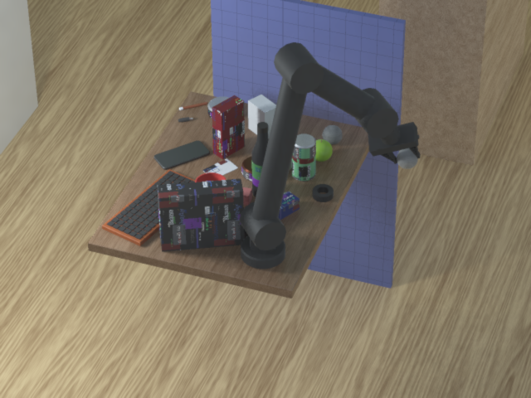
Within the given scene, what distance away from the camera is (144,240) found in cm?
488.6

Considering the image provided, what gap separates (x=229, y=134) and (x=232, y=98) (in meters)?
0.103

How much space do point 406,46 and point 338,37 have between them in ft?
2.831

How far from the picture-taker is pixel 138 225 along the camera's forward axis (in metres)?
4.928

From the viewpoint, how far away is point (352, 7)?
23.687 ft

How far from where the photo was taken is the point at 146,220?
4940 mm

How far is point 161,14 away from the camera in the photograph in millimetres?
7191

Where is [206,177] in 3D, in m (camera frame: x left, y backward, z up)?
(0.160, -4.952, 0.059)

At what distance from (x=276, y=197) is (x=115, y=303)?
1.325m

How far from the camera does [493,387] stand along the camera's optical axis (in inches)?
219.11

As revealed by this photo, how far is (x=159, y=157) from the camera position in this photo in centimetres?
517.2

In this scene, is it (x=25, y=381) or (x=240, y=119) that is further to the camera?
(x=25, y=381)

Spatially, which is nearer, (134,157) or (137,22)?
(134,157)

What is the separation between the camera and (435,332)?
226.63 inches

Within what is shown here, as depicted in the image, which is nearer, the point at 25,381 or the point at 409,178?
the point at 25,381

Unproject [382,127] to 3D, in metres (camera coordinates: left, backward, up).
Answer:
(-0.297, -4.626, 0.181)

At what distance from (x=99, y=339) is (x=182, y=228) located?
1.036 metres

